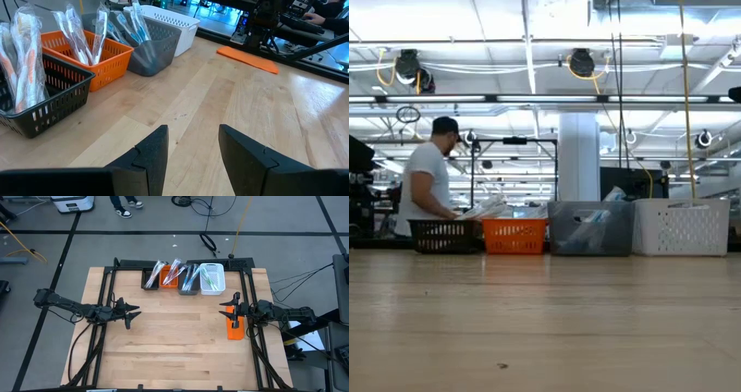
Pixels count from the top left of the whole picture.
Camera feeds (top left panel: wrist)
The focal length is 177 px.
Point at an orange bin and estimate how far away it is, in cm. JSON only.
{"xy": [112, 64], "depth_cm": 30.5}
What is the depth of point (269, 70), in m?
0.542
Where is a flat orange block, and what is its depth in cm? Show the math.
Position in the image: (248, 57)
Edges: (219, 48), (278, 69)
Size in the image = sqrt((278 - 219)^2 + (69 - 48)^2) = 63 px
Actual size ≈ 20.2 cm
Depth = focal length * actual size / size in the image = 177 * 20.2 / 63 = 56.8 cm
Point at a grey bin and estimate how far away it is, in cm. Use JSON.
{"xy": [162, 42], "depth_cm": 34.8}
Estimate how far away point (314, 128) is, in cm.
33.7
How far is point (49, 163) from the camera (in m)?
0.190
